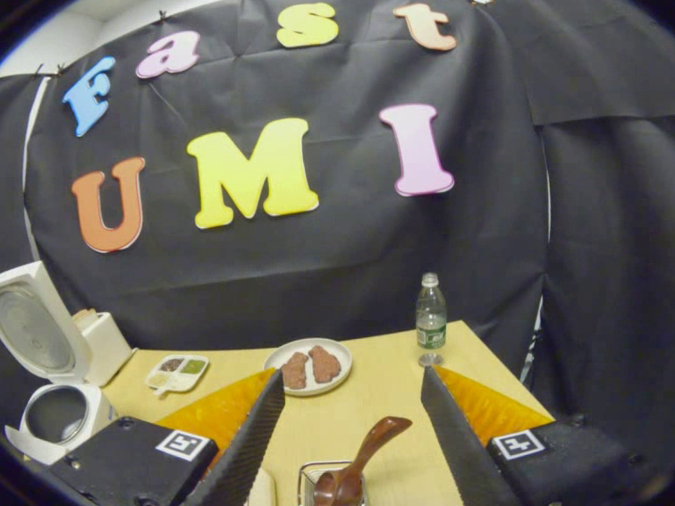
- Find the depth of the point at 432,218.
- Around 0.791 m.
- How far back from the lens is the point at 476,235?
- Around 0.809 m.
- With the point at 170,425 as zero, what's the depth of the point at 293,321?
- Around 0.724 m.
- If you measured straight from the point at 476,235 to the point at 252,282 with a ruler, what would you get?
- Around 0.680 m.
- From this vantage point, how far off is the point at 442,61?
- Around 0.716 m.
- Where along the depth axis is the point at 252,282, counting from the camera?
- Around 0.774 m.
- How far is the point at 571,372 from me, looking through this camera?
- Around 0.655 m.
